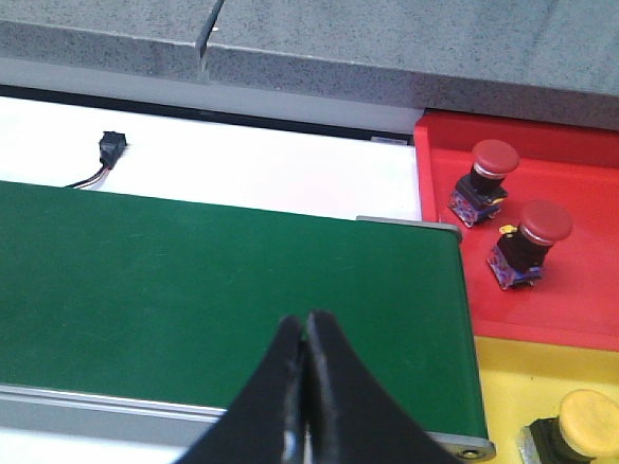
Of the small black connector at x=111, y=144 and the yellow tray at x=527, y=377, which one is closer to the gripper's fingertips? Return JSON. -> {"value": "yellow tray"}
To drag the red tray at x=585, y=303 across to the red button at x=496, y=156, does it go up or down in the image? Return JSON. -> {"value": "up"}
Is the yellow-capped button at x=593, y=423 more than 10cm distant from the gripper fingertips along a straight line? Return JSON. -> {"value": true}
Judging by the photo, is the red button at x=496, y=156 left of the gripper fingertips or right of them? Return JSON. -> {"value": "right"}
Using the red tray at x=585, y=303 as the baseline, is the yellow-capped button at x=593, y=423 closer to the camera or farther from it? Return JSON. -> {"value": "closer"}
The yellow-capped button at x=593, y=423 is where the red button at x=496, y=156 needs to go. Does it have to move closer to the camera or farther from the camera? Return JSON. -> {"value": "closer"}
Looking across the image horizontally, which side of the gripper fingers is the red tray at x=585, y=303 on? Return JSON. -> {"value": "right"}
